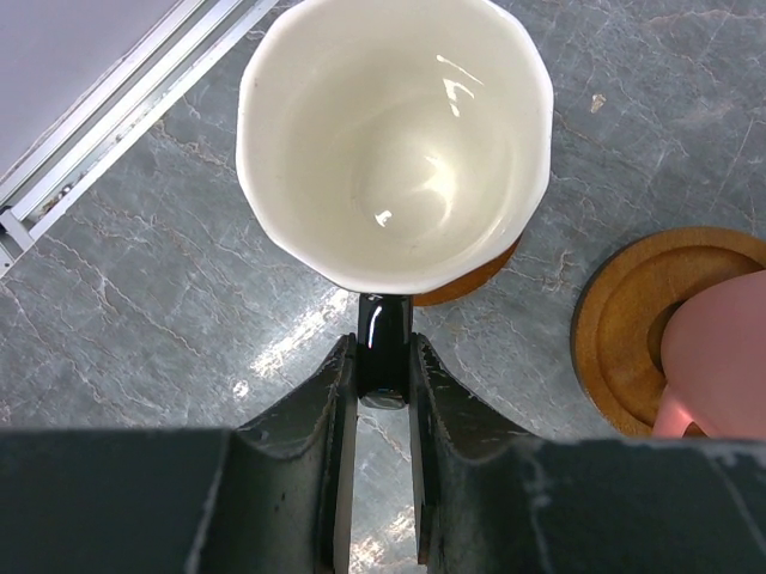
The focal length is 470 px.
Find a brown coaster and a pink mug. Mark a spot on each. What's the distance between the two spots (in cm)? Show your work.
Brown coaster: pixel (626, 305), depth ≈ 22.3 cm
Pink mug: pixel (713, 340), depth ≈ 16.9 cm
Gap across the image ≈ 1.2 cm
Depth gap = 22.3 − 16.9 = 5.4 cm
Total distance = √(gap across the image² + depth gap²) = √(1.2² + 5.4²) = 5.5 cm
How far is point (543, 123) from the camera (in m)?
0.12
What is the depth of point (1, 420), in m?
0.27
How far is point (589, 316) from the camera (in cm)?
22.3
